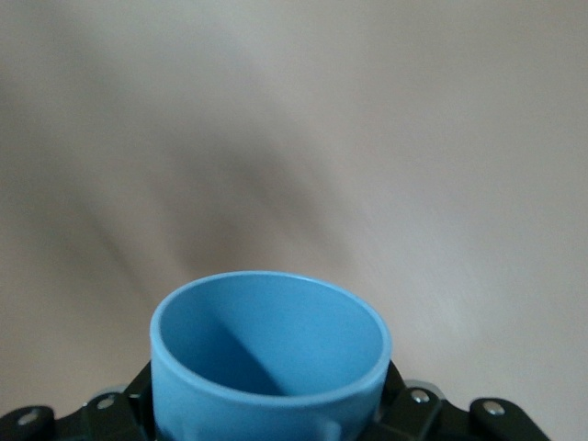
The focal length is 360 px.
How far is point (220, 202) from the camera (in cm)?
31.7
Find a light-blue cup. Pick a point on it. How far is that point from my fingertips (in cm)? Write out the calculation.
Where the fingertips would meet: pixel (272, 351), depth ≈ 16.4 cm
Light-blue cup: pixel (264, 354), depth ≈ 15.4 cm
Forward = object depth - fingertip depth = 15.4 - 16.4 = -1.0 cm
Right of the fingertips ≈ -0.3 cm
Down from the fingertips ≈ -0.2 cm
Straight-line distance = sqrt(forward^2 + right^2 + down^2) = sqrt((-1.0)^2 + (-0.3)^2 + (-0.2)^2) = 1.1 cm
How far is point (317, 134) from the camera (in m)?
0.304
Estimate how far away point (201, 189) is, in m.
0.319
